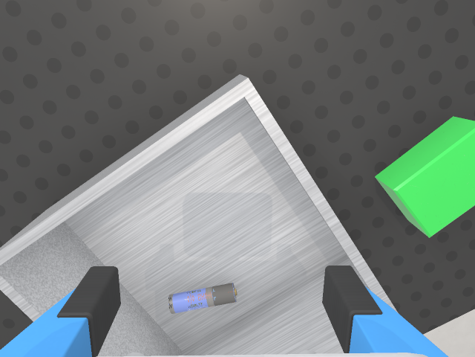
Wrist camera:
The bin seen at (197, 239) — depth?
a) 16.2 centimeters
b) 27.0 centimeters
b
fingertips—the block seen at (435, 177) distance?
a) 31.0 centimeters
b) 17.5 centimeters
b
Need to align with the battery seen at (202, 298): what's my horizontal and vertical correction?
a) left by 1.7 centimeters and down by 9.1 centimeters
b) left by 1.7 centimeters and up by 9.1 centimeters
a
What's the approach-axis offset to the surface at (113, 195) from the fingertips?
a) 6.7 centimeters
b) 13.9 centimeters
b
